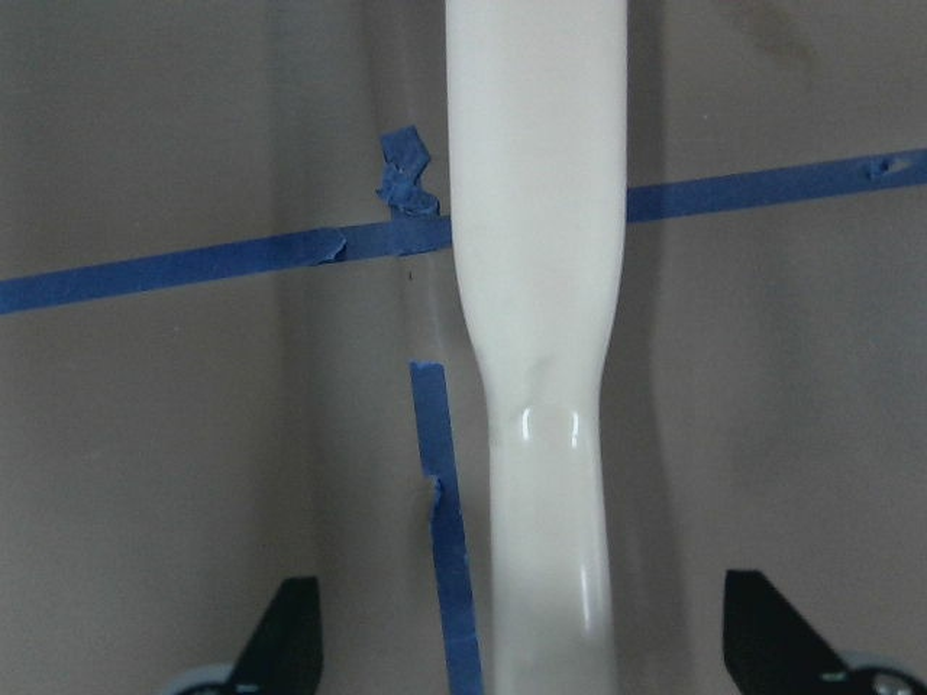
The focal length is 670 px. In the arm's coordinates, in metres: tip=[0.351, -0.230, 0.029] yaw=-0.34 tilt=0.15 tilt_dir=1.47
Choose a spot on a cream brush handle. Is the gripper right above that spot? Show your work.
Cream brush handle: pixel (536, 288)
Spot straight below the gripper: (515, 589)
Gap right in the picture ≈ 0.006 m
Gap up in the picture ≈ 0.070 m
Picture right, in the arm's axes = (cos(yaw), sin(yaw)) = (cos(-0.34), sin(-0.34)) = (0.943, -0.333)
Picture up, in the arm's axes = (-sin(yaw), cos(yaw)) = (0.333, 0.943)
Move = gap right × picture right + gap up × picture up = 0.006 × (0.943, -0.333) + 0.070 × (0.333, 0.943) = (0.029, 0.064) m
New position = tip + move = (0.351, -0.230) + (0.029, 0.064) = (0.380, -0.166) m
Distance to move = √(0.029² + 0.064²) = 0.070 m
Lined up (within 0.02 m)? 0.070 ≥ 0.02, so no
